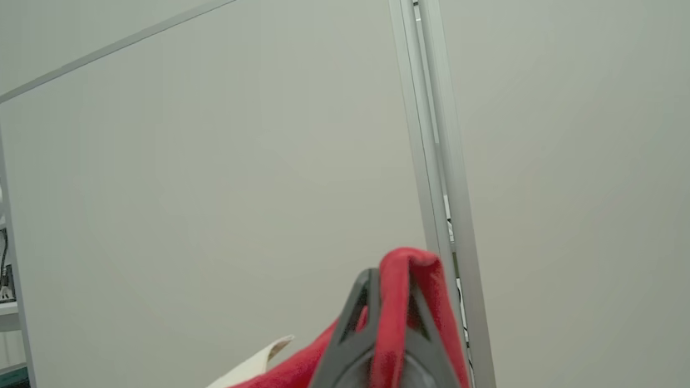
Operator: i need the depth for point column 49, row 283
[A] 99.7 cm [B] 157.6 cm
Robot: [A]
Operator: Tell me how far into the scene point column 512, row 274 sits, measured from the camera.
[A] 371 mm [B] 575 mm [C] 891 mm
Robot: [B]
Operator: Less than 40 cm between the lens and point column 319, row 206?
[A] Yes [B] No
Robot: [B]
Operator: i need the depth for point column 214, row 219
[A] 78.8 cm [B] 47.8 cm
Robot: [A]
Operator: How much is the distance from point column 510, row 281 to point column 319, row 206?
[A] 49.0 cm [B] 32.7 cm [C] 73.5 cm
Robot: [B]
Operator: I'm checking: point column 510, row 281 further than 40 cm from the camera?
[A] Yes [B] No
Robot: [A]
